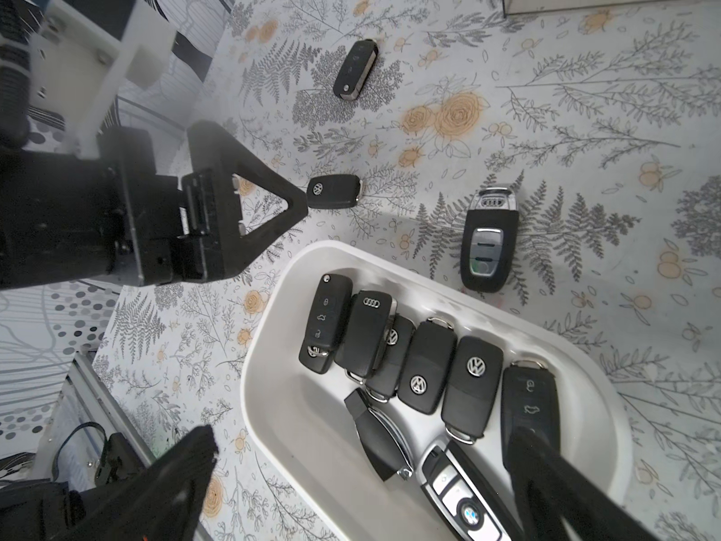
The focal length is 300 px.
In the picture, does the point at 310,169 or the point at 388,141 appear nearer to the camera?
the point at 388,141

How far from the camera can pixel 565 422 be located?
0.202 metres

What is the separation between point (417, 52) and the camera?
0.323 m

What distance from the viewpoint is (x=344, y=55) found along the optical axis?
377 mm

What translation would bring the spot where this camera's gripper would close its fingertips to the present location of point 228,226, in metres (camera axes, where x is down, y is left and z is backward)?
(-0.070, 0.063, -0.050)

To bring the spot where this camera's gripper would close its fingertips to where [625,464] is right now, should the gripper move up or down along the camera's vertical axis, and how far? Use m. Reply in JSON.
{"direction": "down", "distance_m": 0.032}

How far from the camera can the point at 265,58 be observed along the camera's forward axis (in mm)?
457

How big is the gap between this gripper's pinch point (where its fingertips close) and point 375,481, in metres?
0.182

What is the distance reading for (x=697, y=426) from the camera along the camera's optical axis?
0.174 metres

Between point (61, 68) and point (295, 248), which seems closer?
point (61, 68)

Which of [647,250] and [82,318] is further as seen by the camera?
[82,318]

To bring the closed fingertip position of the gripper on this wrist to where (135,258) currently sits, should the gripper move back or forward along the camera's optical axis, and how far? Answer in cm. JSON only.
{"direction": "forward", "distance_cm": 4.4}

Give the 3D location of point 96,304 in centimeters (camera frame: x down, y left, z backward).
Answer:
(6.0, 49.1, -56.1)

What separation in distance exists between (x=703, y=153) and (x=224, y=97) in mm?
565

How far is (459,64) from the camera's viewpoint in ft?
0.972

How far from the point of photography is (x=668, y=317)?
189mm

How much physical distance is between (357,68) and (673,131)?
282mm

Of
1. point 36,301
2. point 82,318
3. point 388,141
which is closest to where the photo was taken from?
point 388,141

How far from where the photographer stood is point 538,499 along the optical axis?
81 mm

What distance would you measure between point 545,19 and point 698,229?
201mm

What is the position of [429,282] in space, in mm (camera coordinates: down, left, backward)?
(8, -45, -199)

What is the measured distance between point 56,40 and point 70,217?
80 millimetres

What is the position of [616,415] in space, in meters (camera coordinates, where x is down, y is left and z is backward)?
(0.064, -0.120, -0.143)

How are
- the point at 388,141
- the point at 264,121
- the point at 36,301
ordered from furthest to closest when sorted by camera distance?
the point at 36,301, the point at 264,121, the point at 388,141

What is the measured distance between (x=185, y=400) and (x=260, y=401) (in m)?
0.189

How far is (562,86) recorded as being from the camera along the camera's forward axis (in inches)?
9.71

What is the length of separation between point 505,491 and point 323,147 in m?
0.349
